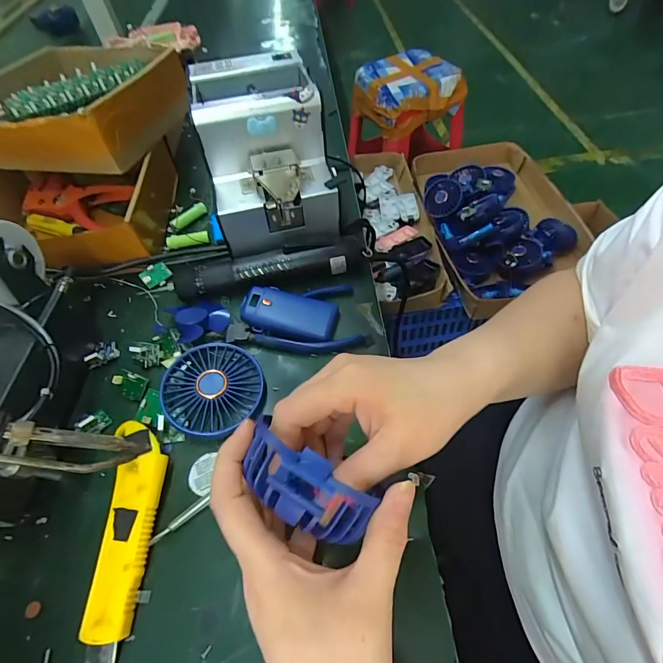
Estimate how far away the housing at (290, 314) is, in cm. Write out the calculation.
Opposite edges: (241, 303), (336, 327)
Actual size ≈ 9.7 cm
Size in pixels = √((336 - 241)² + (327 - 303)²) = 98 px
Focal length ≈ 380 px
Depth = focal length · actual size / size in pixels = 380 · 9.7 / 98 = 37.6 cm
